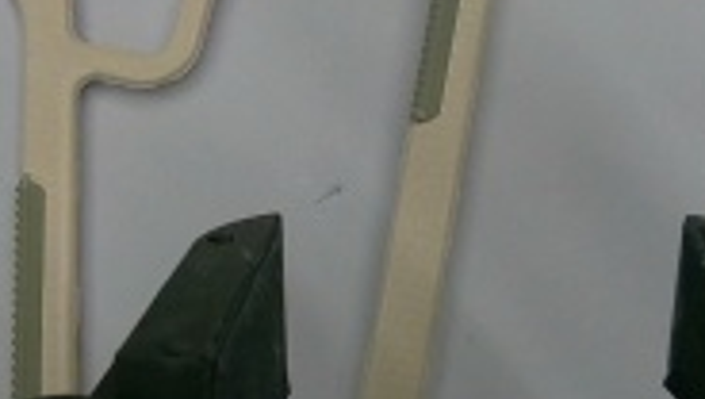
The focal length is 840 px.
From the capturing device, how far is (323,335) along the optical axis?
6.71 inches

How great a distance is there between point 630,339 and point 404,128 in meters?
0.066

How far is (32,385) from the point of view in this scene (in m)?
0.166

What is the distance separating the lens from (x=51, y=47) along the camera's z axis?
0.181 meters

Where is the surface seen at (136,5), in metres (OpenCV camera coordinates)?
(-0.046, -0.042, 0.184)

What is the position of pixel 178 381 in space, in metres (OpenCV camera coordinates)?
(-0.015, 0.016, 0.072)

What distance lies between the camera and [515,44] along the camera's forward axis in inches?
7.31

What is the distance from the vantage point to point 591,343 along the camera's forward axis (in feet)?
0.564

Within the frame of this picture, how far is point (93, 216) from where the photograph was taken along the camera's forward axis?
174 mm

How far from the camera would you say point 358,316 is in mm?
172

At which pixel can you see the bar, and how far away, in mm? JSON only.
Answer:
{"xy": [415, 285], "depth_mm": 173}

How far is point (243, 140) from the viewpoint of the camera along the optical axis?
179 millimetres

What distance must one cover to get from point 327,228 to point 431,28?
0.050m

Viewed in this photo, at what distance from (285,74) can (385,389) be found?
70mm

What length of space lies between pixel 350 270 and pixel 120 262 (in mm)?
47
